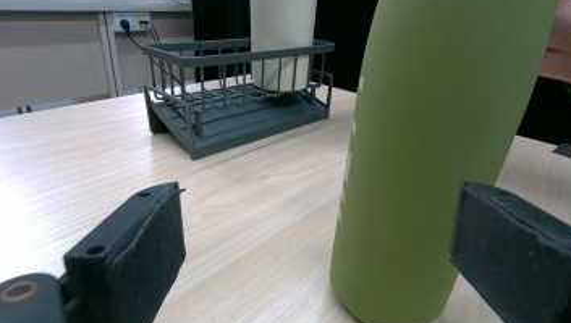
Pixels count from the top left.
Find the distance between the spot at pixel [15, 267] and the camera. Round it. Somewhere near 22 centimetres.
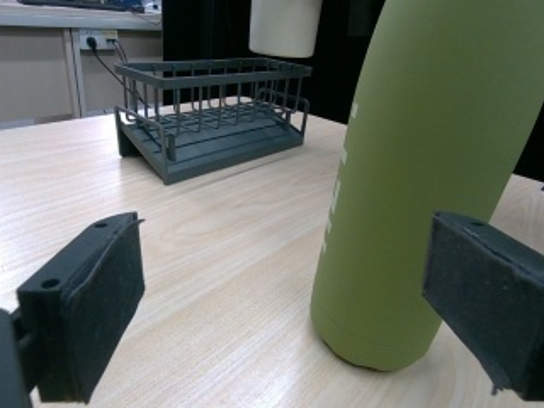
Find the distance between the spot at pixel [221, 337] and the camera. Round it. Somewhere near 20 centimetres.
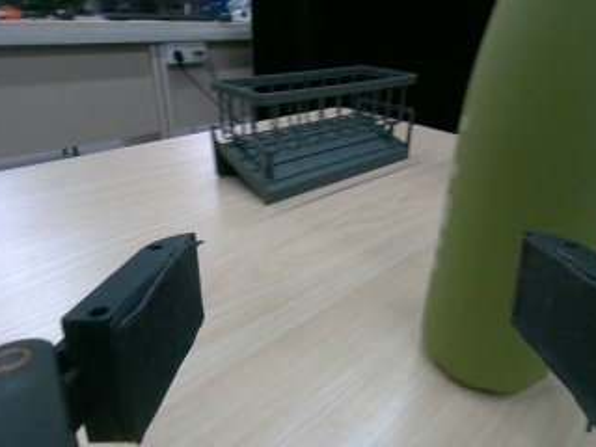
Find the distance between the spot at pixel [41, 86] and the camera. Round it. Somewhere near 144 centimetres.
